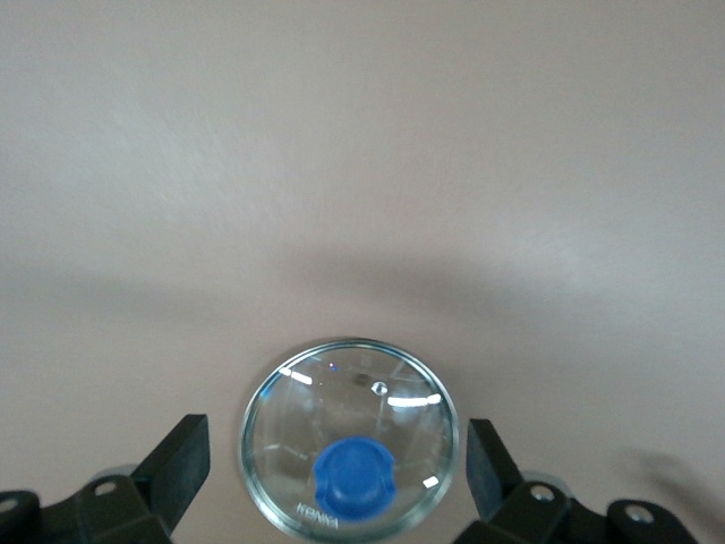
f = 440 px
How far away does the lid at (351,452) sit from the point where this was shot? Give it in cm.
29.9 cm
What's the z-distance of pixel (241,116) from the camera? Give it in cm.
31.7 cm
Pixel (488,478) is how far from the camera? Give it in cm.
12.2 cm
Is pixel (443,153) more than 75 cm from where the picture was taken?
no
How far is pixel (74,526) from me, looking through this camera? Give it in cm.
9.8 cm
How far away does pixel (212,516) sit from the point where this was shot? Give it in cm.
34.8 cm
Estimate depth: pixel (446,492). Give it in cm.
36.7 cm
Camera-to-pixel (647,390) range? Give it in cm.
37.7 cm
